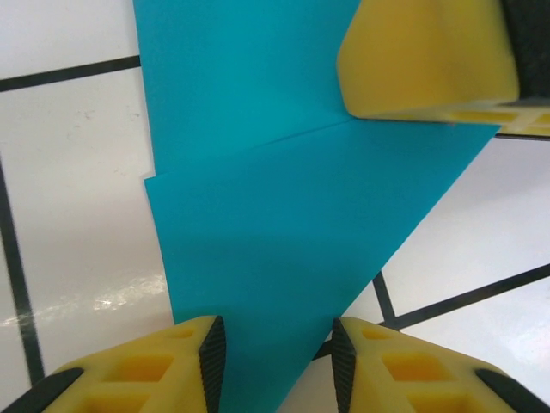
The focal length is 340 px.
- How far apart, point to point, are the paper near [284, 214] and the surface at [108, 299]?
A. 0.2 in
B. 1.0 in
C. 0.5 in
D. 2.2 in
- D.
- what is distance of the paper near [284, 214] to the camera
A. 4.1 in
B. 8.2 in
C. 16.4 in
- A.
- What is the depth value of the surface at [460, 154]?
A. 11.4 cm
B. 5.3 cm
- A.
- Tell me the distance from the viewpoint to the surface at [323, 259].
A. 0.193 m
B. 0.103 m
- B.
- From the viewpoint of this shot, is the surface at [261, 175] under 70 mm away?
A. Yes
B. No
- B.
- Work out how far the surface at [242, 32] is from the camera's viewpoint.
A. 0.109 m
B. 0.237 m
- A.
